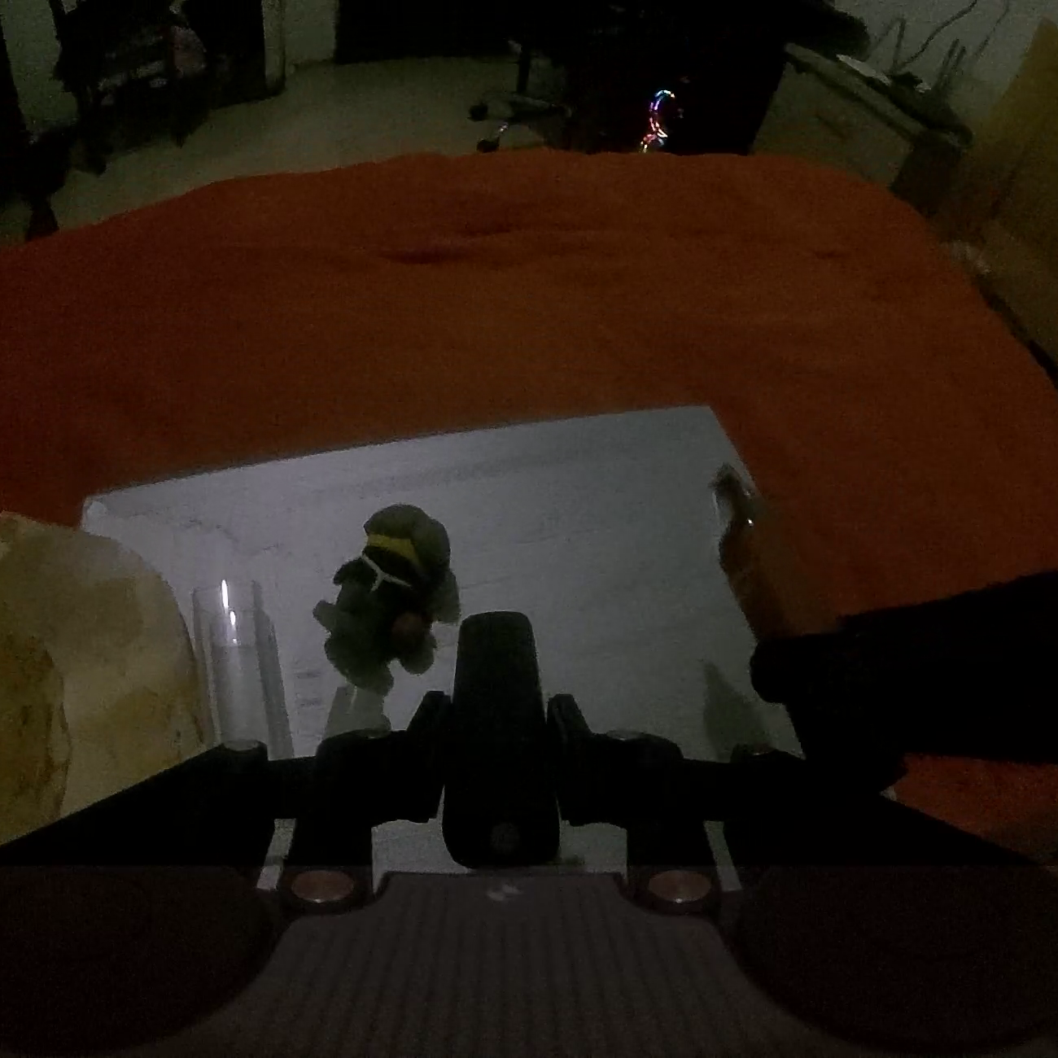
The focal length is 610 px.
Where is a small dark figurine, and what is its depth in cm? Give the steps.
Position in the image: (396, 585)
Edges: (347, 678), (440, 524)
Apparent size = sqrt((440 - 347)^2 + (678 - 524)^2) = 180 px
Real size: about 7.2 cm
Distance from the camera = focal length * real size / apparent size = 610 * 7.2 / 180 = 24.4 cm
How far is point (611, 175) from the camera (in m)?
0.543
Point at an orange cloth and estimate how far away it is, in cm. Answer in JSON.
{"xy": [261, 317], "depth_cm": 38.1}
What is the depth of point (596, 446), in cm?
30.3
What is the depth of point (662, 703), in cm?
23.9
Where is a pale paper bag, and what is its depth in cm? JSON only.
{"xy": [80, 699], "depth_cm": 15.6}
